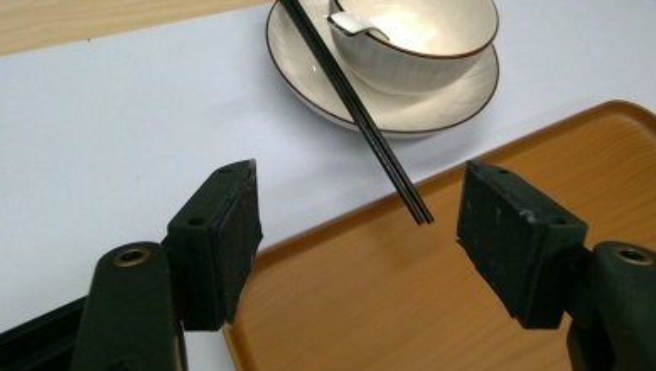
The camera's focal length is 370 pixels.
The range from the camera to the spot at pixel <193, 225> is 74 millimetres.
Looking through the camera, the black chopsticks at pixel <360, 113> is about 233 millimetres away.
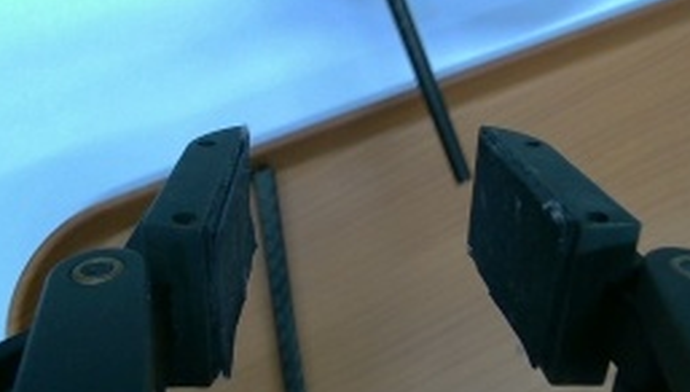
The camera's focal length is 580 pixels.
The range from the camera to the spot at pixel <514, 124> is 178 millimetres.
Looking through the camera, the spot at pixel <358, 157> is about 169 millimetres away.
